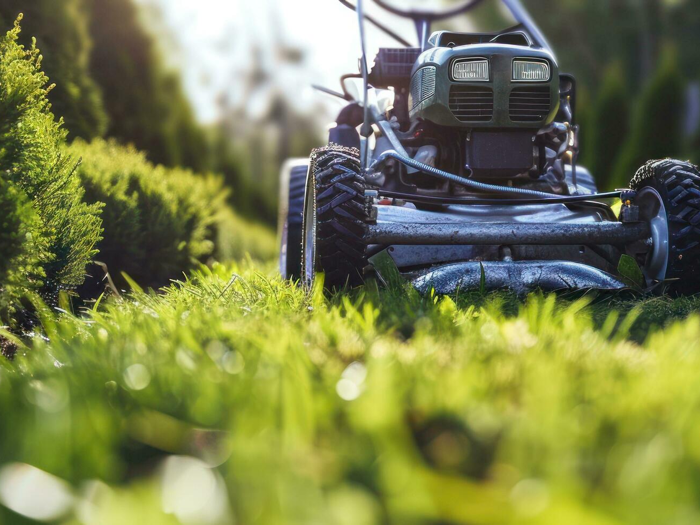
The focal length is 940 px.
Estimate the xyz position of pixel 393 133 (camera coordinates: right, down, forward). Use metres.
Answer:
(0.20, -0.59, 4.34)

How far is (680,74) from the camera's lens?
1507 cm

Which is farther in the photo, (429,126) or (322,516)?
(429,126)

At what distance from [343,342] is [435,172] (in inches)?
72.0

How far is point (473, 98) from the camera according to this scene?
3.97m

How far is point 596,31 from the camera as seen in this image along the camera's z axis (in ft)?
67.4

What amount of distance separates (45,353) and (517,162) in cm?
249

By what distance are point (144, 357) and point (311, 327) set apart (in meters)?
0.50

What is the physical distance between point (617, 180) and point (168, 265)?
10.1m

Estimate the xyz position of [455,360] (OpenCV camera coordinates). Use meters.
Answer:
(0.20, 0.18, 1.77)

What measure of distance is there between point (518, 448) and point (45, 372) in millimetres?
1038

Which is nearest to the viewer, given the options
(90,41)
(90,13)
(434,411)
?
(434,411)

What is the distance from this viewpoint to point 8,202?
8.54 feet

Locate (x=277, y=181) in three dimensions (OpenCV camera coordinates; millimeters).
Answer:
(-1655, -1850, 21359)

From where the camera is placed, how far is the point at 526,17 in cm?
460

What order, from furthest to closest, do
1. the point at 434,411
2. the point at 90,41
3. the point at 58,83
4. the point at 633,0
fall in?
the point at 633,0 → the point at 90,41 → the point at 58,83 → the point at 434,411

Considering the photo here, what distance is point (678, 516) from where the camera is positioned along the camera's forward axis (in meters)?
1.02

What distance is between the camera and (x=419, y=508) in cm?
108

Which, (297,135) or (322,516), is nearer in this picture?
(322,516)

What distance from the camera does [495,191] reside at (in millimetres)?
3895

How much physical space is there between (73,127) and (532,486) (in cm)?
553

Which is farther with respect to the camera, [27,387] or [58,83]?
[58,83]

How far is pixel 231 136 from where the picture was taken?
15289mm
